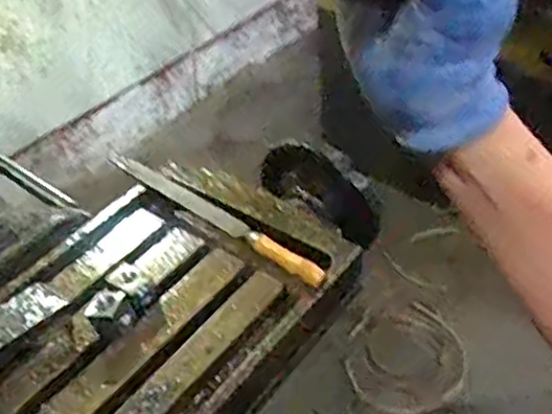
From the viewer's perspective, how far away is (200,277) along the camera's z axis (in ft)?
2.043

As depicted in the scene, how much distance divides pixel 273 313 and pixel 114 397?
5.61 inches

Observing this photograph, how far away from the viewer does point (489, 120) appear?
29.9 centimetres

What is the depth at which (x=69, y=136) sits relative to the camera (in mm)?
2033

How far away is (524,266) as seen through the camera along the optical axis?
1.101 feet

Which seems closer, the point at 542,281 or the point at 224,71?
the point at 542,281

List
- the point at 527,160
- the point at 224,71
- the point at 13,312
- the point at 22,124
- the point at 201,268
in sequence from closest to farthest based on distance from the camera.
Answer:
the point at 527,160
the point at 13,312
the point at 201,268
the point at 22,124
the point at 224,71

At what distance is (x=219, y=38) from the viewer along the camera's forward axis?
2.282m

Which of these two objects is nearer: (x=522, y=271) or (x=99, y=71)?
(x=522, y=271)

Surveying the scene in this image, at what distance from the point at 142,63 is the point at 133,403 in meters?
1.688

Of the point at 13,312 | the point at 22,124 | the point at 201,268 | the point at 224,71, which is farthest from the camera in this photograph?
the point at 224,71

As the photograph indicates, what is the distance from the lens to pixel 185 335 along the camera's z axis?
57.6 centimetres

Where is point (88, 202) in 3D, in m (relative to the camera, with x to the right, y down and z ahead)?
(-0.555, -0.013, 2.129)

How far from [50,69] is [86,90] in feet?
0.440

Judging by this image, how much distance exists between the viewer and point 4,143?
1860 millimetres

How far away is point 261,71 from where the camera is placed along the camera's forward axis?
2.360 metres

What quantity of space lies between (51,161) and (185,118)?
468 mm

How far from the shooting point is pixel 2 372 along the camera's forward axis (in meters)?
0.550

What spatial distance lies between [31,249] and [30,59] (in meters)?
1.316

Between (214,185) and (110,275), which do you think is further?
(214,185)

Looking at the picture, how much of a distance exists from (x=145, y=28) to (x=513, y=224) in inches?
74.06

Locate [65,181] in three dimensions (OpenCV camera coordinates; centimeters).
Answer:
(-60.8, -7.3, 208.2)

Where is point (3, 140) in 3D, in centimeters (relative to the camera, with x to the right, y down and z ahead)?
(-69.5, -16.9, 185.7)
